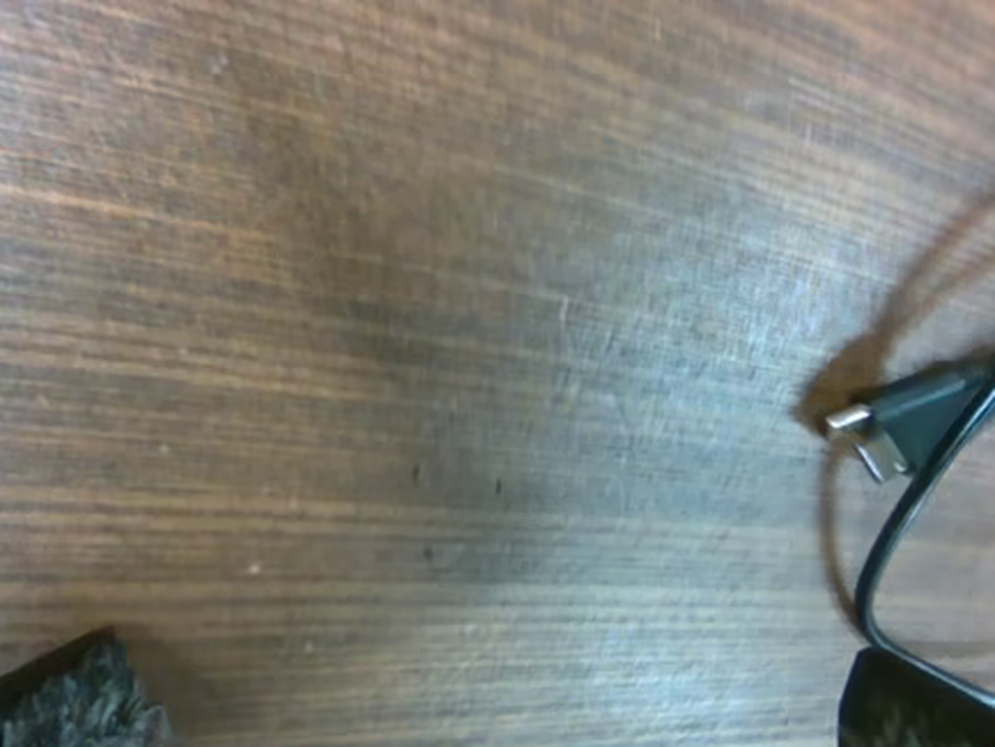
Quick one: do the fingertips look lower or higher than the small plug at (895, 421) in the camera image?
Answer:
The fingertips are lower in the camera image.
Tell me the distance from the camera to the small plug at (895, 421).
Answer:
That's 137 mm.
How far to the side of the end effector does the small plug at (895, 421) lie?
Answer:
It comes to 75 mm right.
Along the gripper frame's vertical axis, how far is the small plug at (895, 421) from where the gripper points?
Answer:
Just 11 mm up.
